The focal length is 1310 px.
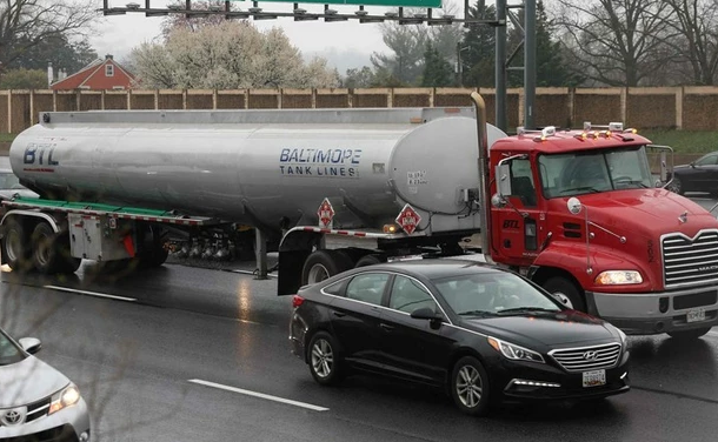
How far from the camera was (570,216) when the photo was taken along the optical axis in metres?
16.3

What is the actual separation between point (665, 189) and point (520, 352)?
5649 millimetres

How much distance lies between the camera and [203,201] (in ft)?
70.5

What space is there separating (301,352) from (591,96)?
4902 cm

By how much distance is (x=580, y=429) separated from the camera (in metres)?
12.2

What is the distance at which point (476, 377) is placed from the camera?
12.7 meters

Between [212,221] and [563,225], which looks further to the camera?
[212,221]

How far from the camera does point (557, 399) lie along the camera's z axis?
12419mm

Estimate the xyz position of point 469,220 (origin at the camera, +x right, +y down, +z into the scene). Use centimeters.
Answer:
(157, -1, 1871)

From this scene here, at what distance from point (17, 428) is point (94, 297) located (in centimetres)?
1233

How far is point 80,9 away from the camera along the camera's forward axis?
32.6 m

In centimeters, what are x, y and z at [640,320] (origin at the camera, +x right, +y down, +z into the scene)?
(333, 118, 1541)

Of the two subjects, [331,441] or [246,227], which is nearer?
[331,441]

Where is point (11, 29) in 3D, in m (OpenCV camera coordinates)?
(-1.53, -0.84, 5.86)

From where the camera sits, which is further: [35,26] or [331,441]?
[331,441]

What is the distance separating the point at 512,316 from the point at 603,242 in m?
3.15

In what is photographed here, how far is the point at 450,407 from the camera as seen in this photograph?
13.3 meters

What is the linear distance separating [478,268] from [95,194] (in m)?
11.7

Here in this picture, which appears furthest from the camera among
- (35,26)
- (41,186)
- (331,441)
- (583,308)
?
(41,186)

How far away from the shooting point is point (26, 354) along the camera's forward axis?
17.6 ft

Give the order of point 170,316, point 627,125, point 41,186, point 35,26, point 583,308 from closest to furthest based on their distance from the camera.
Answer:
point 35,26 < point 583,308 < point 170,316 < point 41,186 < point 627,125

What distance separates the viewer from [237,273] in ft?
82.9

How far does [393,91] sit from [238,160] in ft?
156
